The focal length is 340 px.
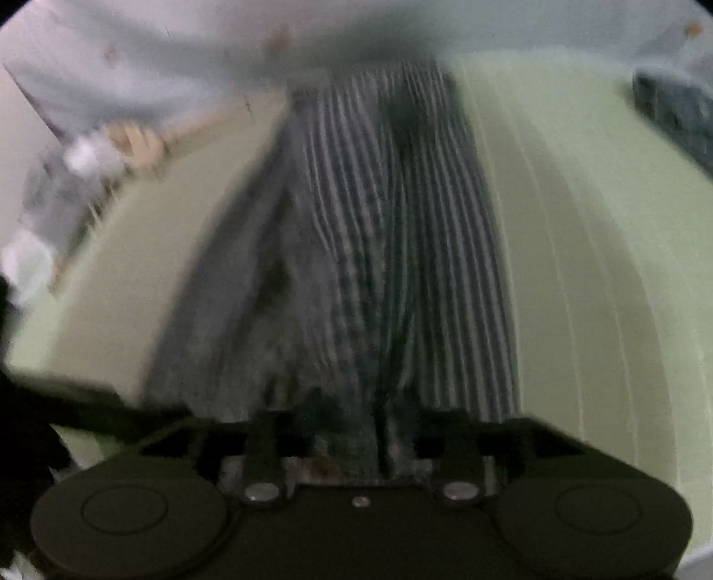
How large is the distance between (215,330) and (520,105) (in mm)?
490

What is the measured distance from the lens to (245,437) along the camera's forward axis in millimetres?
75

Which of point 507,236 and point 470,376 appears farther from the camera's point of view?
point 507,236

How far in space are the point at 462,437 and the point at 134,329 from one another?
366 mm

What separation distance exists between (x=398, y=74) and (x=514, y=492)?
596 millimetres

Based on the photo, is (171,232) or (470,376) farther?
(171,232)

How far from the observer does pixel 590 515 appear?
0.122 feet

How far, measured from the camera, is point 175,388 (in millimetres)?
249

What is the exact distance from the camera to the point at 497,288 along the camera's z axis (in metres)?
0.232

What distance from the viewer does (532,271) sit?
235 millimetres

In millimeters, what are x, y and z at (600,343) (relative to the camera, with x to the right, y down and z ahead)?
(168, 35, 185)

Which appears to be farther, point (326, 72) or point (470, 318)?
point (326, 72)

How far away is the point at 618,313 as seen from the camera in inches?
7.60

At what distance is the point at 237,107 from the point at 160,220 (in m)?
0.348

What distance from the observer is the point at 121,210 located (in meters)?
0.537

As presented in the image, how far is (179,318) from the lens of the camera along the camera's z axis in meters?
0.295

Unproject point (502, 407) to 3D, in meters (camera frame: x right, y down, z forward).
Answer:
(0.088, 0.070, 0.182)
